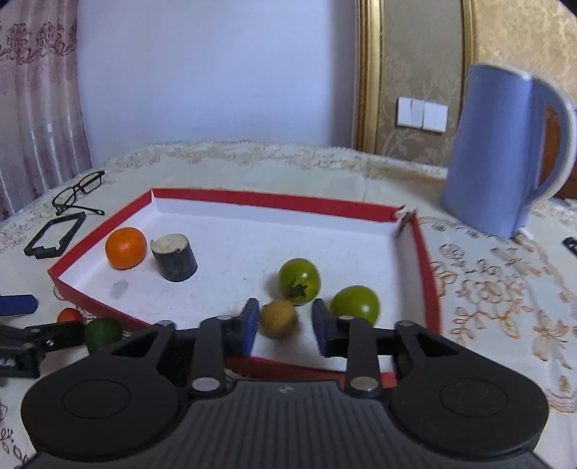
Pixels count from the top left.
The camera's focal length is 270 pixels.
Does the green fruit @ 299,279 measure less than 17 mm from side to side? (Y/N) N
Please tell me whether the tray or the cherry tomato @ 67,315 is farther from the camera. The farther one is the tray.
